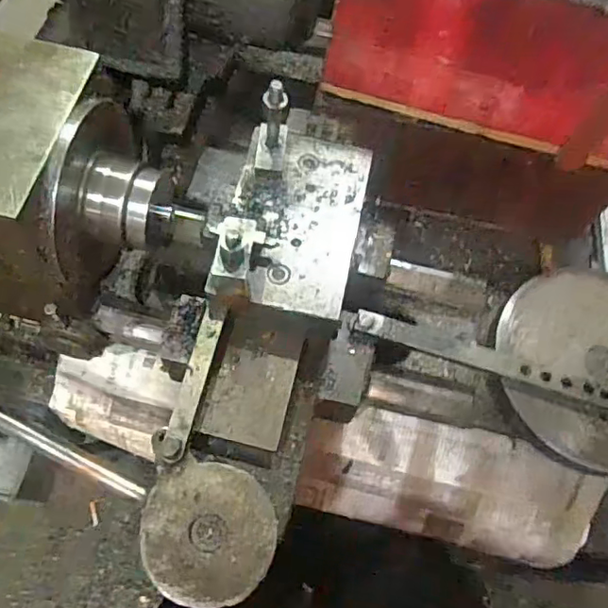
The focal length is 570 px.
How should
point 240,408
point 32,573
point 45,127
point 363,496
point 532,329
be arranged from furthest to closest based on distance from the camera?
point 32,573 > point 363,496 > point 532,329 > point 240,408 > point 45,127

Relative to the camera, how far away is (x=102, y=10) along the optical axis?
591 mm

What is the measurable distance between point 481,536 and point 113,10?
669 millimetres

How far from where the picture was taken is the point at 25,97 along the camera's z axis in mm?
416

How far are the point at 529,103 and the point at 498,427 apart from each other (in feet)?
1.015

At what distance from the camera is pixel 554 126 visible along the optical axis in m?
0.582

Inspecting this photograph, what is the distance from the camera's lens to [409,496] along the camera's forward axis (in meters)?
0.602

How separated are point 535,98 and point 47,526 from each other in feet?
3.994

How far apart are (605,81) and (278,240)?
31.9 centimetres

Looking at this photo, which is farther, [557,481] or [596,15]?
[557,481]

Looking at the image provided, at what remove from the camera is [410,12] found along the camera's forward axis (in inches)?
19.80

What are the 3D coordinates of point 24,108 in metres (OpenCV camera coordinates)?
(-0.206, -0.142, 0.410)

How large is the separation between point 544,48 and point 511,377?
0.944 feet

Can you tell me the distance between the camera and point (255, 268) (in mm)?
483

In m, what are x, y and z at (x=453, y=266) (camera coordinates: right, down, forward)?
(0.190, -0.046, 0.754)

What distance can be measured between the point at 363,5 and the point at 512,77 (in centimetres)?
15.7

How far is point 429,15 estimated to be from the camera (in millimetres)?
504

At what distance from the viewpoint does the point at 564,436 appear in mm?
513

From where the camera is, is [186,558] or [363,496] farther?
[363,496]

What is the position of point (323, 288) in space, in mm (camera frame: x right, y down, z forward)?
(14, -12, 481)

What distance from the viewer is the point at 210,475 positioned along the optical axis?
0.436 metres

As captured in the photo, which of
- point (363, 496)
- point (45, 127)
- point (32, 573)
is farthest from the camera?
point (32, 573)

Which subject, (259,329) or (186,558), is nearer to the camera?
(186,558)
